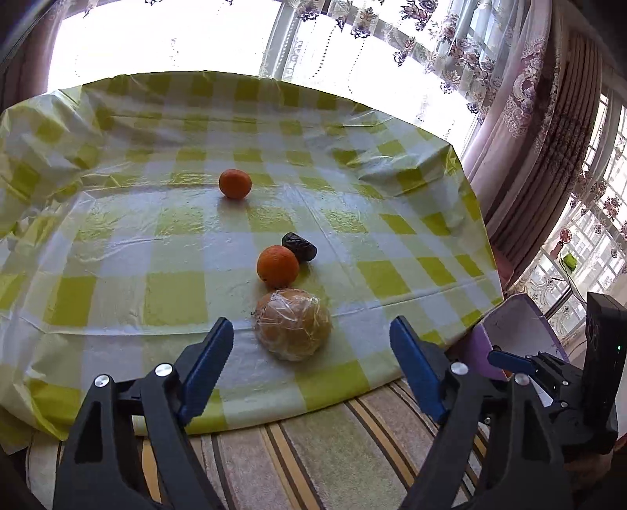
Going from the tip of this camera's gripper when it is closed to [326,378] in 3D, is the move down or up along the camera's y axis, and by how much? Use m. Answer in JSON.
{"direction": "down", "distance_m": 0.059}

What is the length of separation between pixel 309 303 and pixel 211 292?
0.089m

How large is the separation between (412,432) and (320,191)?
0.368 meters

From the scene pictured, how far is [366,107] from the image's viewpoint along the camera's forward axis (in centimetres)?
60.4

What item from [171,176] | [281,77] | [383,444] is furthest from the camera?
[281,77]

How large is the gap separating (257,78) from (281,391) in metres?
0.636

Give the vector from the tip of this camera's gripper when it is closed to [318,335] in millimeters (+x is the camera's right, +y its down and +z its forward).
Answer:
(5, 22, 40)

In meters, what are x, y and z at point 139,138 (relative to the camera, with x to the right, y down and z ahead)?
(-0.352, -0.244, 0.354)

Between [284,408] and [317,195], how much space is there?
32.1 centimetres

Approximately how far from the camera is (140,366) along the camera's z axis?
0.128m

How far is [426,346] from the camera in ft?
0.280

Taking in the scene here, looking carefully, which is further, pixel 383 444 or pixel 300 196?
pixel 300 196

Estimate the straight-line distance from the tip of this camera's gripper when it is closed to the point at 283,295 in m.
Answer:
0.057

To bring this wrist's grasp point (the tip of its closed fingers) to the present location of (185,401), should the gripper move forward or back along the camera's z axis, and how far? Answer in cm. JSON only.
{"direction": "back", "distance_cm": 7.0}

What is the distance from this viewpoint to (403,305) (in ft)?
0.832

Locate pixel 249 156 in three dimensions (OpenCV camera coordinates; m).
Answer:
(-0.126, -0.201, 0.440)

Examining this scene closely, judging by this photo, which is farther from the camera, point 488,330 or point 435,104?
point 435,104

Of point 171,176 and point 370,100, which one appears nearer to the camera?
point 171,176

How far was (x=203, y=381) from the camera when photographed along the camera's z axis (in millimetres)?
75

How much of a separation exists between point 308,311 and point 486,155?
1.206m

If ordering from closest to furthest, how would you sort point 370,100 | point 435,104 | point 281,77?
point 281,77, point 370,100, point 435,104

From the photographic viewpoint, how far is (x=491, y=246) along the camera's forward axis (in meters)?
1.194

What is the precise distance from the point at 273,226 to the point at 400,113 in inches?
29.52

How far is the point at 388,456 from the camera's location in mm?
112

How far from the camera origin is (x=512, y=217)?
1.219 metres

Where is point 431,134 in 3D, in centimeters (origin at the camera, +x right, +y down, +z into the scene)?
(28.1, -29.1, 46.6)

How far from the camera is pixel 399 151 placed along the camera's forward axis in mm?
498
